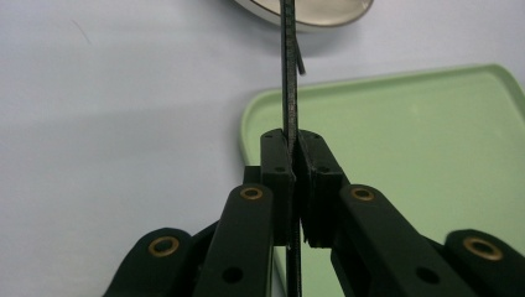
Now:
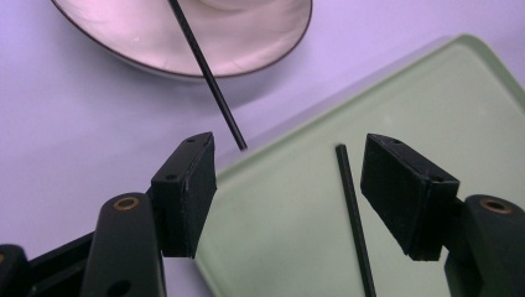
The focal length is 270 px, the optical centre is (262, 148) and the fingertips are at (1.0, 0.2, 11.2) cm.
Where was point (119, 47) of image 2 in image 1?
out of view
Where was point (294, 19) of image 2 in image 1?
[356, 3]
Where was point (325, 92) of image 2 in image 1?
[366, 72]
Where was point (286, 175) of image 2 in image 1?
[321, 119]
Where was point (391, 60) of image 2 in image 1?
[427, 65]
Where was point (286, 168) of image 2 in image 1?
[322, 115]
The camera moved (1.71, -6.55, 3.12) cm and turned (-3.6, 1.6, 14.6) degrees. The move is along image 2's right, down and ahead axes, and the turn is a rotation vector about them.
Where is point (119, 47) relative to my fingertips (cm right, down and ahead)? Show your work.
Same point in image 1: out of view, so can't triangulate
Depth ≈ 16.7 cm
Right of the camera ≈ -9.0 cm
Down from the camera ≈ -6.3 cm
Offset = (right, down, depth) - fingertips = (-9.0, -6.3, 16.7) - (1.0, 0.2, 11.2) = (-10.0, -6.5, 5.5) cm
Between the fingers? no
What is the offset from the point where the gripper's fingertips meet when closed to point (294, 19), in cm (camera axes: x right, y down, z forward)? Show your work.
Same point in image 1: (356, 3)
Lens distortion: small
Without the rotation = (356, 3) rotated by (3.6, -1.6, -14.6) degrees = (308, -37)
Shift in y = -37 - 19 = -56 px
Pixels from centre = -37 - 148 = -185 px
Depth = (focal length * move down - pixels from centre * move ahead) / shift = (270 * (-6.55) - (-185) * 3.12) / (-56) = (-1768.5 - (-577.2)) / (-56) = -1191.3 / (-56) = 21.3 cm
Right of the camera ≈ 2.5 cm
Down from the camera ≈ -10.3 cm
Offset = (right, down, depth) - fingertips = (2.5, -10.3, 21.3) - (1.0, 0.2, 11.2) = (1.5, -10.5, 10.1) cm
Between the fingers? no
